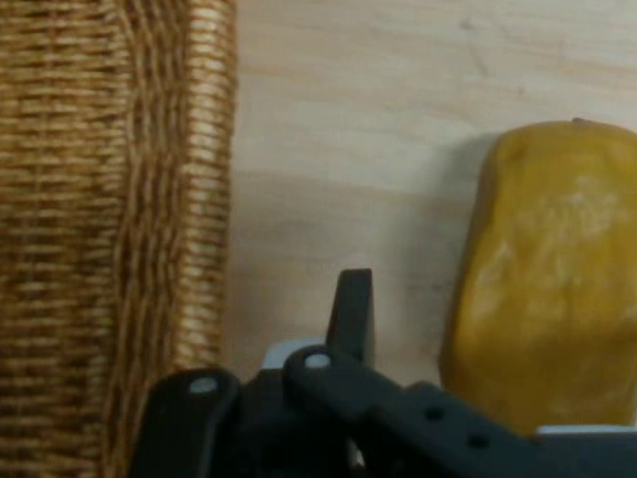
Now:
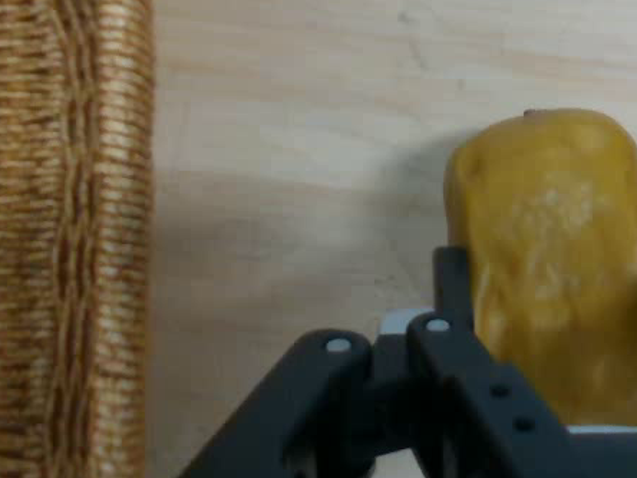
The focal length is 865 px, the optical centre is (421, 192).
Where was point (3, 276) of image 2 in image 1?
[64, 273]
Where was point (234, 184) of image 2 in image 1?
[294, 187]
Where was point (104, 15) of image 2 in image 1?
[195, 18]
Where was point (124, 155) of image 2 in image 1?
[211, 157]
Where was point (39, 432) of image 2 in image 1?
[96, 431]
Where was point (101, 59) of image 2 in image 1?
[190, 61]
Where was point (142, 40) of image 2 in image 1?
[230, 44]
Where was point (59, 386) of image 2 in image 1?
[118, 385]
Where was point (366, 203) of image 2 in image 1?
[425, 209]
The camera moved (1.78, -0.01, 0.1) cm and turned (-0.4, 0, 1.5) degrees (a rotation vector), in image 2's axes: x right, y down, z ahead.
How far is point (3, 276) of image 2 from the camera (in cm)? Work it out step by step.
In image 1: (64, 273)
Lens distortion: small
Corrected for the turn = (64, 273) rotated by (0.4, 0, -1.5) degrees = (66, 276)
Shift in x = 66 − 3 = 63 px
Pixels from centre = 66 − 421 = -355 px
Depth = (focal length × move right − pixels from centre × move ahead) / shift = (865 × 1.78 − (-355) × 0.1) / 63 = (1539.7 − (-35.5)) / 63 = 1575.2 / 63 = 25.0 cm
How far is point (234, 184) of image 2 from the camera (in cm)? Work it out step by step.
In image 1: (294, 187)
Lens distortion: small
Corrected for the turn = (294, 187) rotated by (0.4, 0, -1.5) degrees = (294, 184)
Shift in x = 294 − 234 = 60 px
Pixels from centre = 294 − 421 = -127 px
Depth = (focal length × move right − pixels from centre × move ahead) / shift = (865 × 1.78 − (-127) × 0.1) / 60 = (1539.7 − (-12.7)) / 60 = 1552.4 / 60 = 25.9 cm
